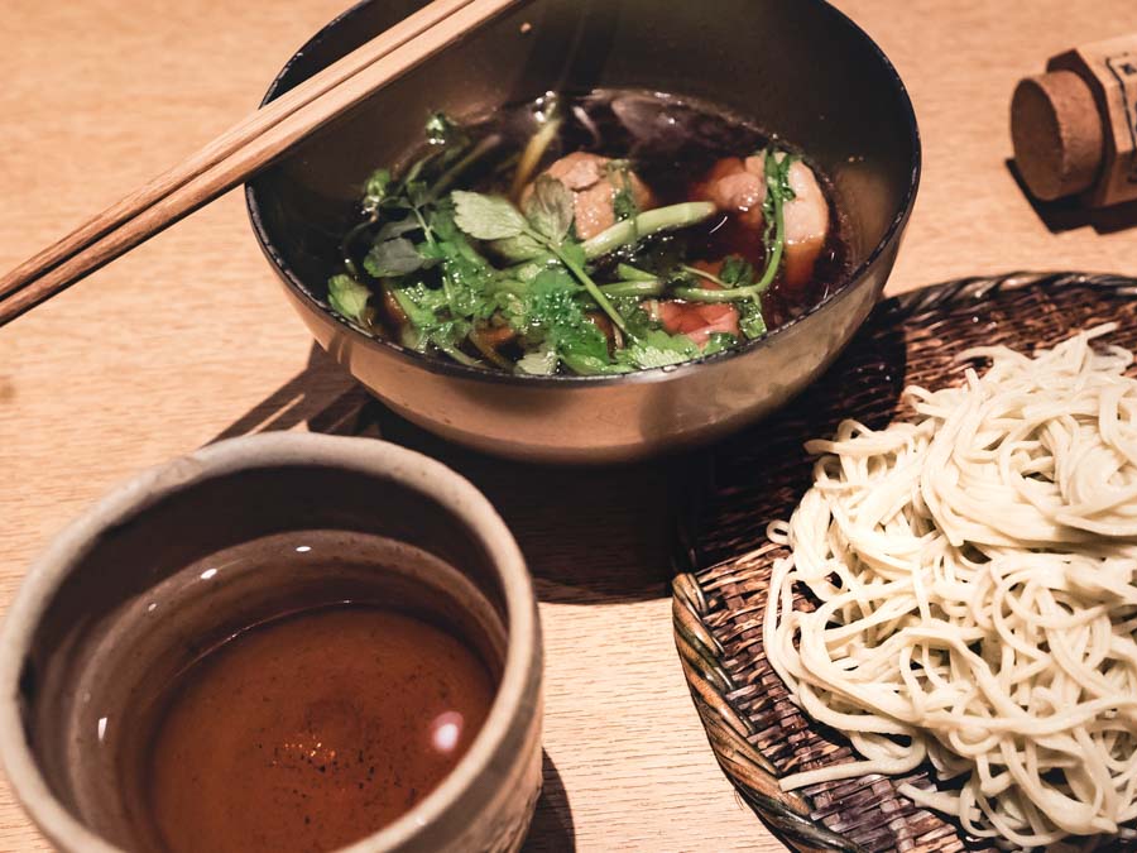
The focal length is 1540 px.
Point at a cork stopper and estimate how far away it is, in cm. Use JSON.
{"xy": [1056, 134], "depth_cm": 38.9}
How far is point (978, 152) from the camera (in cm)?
42.8
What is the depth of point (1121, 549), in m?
0.307
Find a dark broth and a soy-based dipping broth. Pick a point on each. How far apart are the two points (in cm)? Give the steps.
Dark broth: at (670, 181), depth ≈ 38.3 cm
Soy-based dipping broth: at (589, 235), depth ≈ 36.4 cm
Gap across the image ≈ 2.4 cm
Depth gap = 38.3 - 36.4 = 1.9 cm
Straight-line distance = √(gap across the image² + depth gap²) = √(2.4² + 1.9²) = 3.1 cm
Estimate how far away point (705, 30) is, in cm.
38.8
